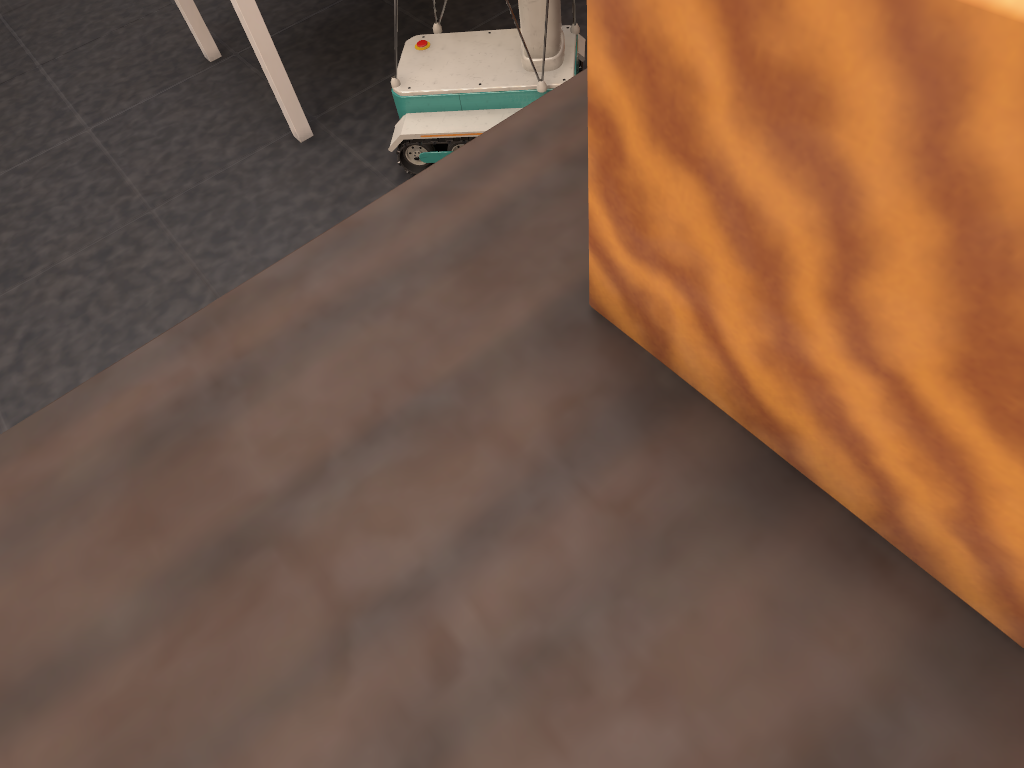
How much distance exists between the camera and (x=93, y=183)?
6.777 ft

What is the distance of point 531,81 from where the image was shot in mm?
1730

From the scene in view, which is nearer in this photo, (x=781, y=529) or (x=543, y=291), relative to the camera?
(x=781, y=529)

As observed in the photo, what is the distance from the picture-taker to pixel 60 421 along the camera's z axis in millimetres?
242

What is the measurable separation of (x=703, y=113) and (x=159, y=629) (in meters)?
0.21

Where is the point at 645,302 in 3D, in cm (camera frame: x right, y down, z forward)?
(4.4, -2.7, 20.8)

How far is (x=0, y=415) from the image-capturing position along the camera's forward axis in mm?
1592

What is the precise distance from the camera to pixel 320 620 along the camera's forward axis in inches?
7.51

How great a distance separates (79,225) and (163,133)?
453 mm

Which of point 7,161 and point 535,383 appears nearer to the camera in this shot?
point 535,383

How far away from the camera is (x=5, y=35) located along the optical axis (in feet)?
8.83

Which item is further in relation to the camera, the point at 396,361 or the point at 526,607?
the point at 396,361

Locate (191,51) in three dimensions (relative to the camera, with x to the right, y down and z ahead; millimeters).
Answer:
(-1250, -1296, 2448)

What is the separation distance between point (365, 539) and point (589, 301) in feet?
0.39

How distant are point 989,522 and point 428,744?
15.1 cm

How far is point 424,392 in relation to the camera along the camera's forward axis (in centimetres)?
23.0

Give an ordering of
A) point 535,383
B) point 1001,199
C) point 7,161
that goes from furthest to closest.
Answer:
point 7,161 > point 535,383 > point 1001,199

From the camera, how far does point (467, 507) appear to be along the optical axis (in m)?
0.20

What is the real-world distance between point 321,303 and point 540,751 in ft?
0.60

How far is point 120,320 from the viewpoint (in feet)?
5.65

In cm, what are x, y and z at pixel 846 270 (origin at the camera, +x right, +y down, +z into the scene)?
(7.2, -2.4, 13.6)

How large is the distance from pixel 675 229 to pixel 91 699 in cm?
21.8

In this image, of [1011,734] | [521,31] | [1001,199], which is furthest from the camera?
[521,31]
